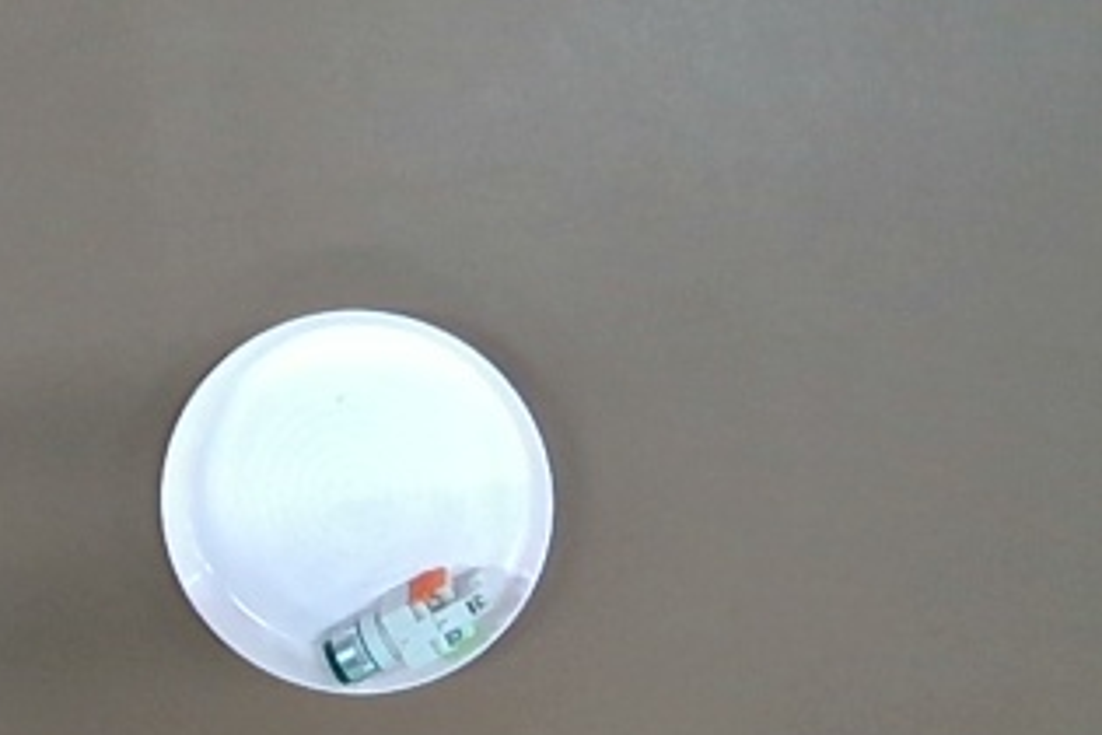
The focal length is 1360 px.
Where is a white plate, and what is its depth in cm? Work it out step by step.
Location: (351, 456)
Edge pixels: (162, 504), (551, 504)
Span in pixels = 551 - 162 = 389 px
Physical span ~ 18.4 cm
Distance from the camera = focal length * physical span / span in pixels = 1360 * 18.4 / 389 = 64.3 cm
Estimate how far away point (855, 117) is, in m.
0.615
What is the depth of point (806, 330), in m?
0.631
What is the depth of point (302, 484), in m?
0.649
